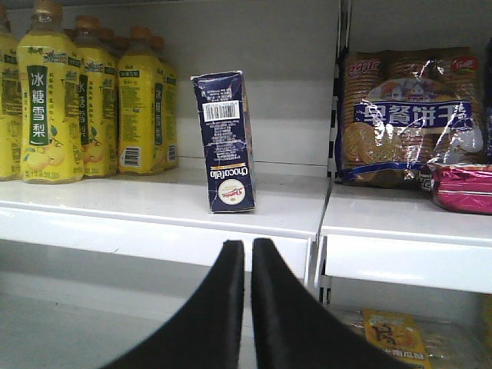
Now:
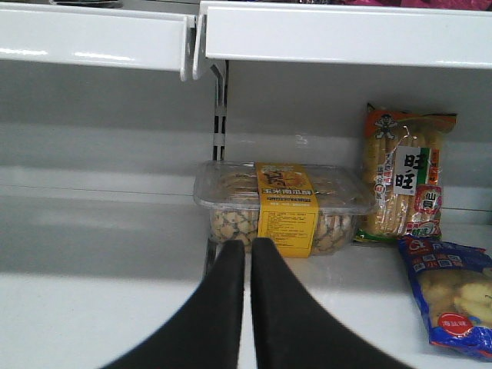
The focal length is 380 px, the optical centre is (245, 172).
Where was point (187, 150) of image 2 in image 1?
hidden
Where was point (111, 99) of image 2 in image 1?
hidden
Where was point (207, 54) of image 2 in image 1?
[326, 273]
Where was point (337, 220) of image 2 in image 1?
out of view
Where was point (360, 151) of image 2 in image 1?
[478, 306]
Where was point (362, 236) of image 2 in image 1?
out of view
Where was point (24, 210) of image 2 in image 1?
hidden
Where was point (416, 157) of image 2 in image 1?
out of view
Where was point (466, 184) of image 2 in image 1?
out of view
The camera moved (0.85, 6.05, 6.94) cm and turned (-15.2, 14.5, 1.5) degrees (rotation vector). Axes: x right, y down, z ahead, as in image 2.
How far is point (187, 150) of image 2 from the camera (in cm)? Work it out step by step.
Same point in image 1: hidden, so can't triangulate
Estimated depth ≈ 61.9 cm
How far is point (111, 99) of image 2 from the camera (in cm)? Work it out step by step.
Same point in image 1: hidden, so can't triangulate
Estimated depth ≈ 59.2 cm
